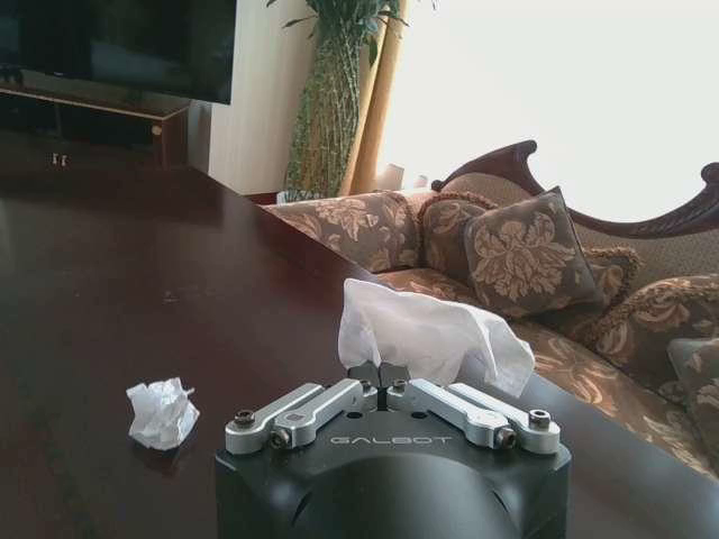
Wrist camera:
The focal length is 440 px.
**Need depth of point (510, 221) from the camera. Answer in feet. No need to be exact.**
It's 4 ft away.

**Need depth of point (602, 377) from the camera. Answer in feet. No need to be exact.**
It's 4 ft away.

**Need depth of point (238, 155) from the camera. Answer in feet. No need to be exact.**
It's 9 ft away.

**Need depth of point (571, 133) from the camera. Answer in feet. No need to be exact.**
It's 7 ft away.

**Need depth of point (608, 361) from the camera. Answer in feet. No need to be exact.**
It's 4 ft away.

